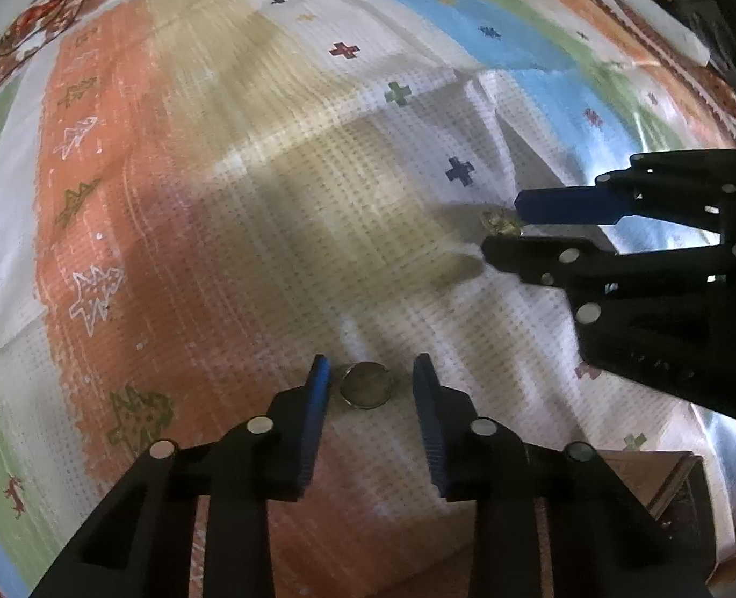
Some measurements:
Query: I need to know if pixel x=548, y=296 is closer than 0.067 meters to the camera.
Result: no
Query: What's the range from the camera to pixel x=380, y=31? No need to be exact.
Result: about 0.18 meters
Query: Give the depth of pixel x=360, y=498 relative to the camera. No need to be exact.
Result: about 0.11 meters
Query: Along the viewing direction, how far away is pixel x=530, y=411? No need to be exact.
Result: about 0.13 meters
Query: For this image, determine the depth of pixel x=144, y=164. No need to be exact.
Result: about 0.14 meters
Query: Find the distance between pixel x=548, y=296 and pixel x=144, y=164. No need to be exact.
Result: about 0.22 meters
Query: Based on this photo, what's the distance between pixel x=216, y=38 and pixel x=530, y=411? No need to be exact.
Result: about 0.31 meters
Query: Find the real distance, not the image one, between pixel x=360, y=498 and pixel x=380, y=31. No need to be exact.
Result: about 0.27 meters
